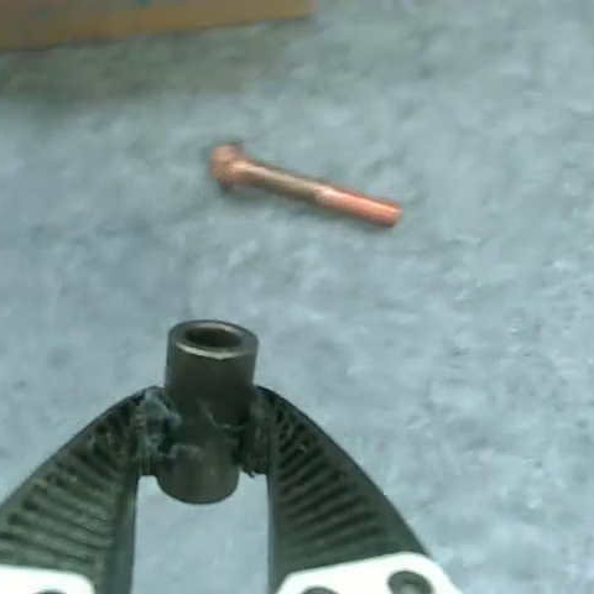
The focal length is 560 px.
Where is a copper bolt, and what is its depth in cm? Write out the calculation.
Pixel: (232, 167)
Edges: (211, 158), (390, 226)
Size in the image = √((390 − 211)² + (226 − 158)²) = 191 px
Real size ≈ 7.3 cm
Depth = focal length × real size / size in the image = 560 × 7.3 / 191 = 21.4 cm
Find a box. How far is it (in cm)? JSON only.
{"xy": [0, 25], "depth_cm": 22.9}
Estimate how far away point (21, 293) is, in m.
0.25
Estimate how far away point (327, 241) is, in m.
0.22
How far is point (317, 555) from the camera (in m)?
0.08
